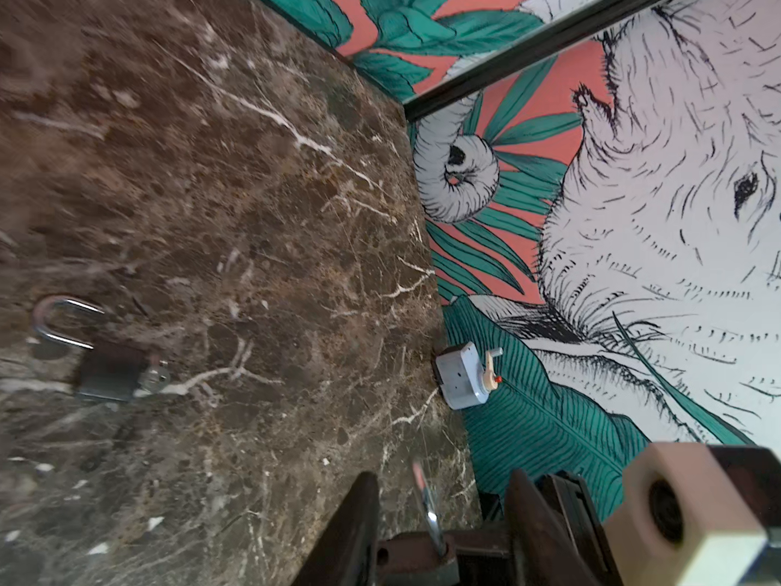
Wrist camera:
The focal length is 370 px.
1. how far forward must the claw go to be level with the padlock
12.0 centimeters.
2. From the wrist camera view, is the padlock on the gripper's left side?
Yep.
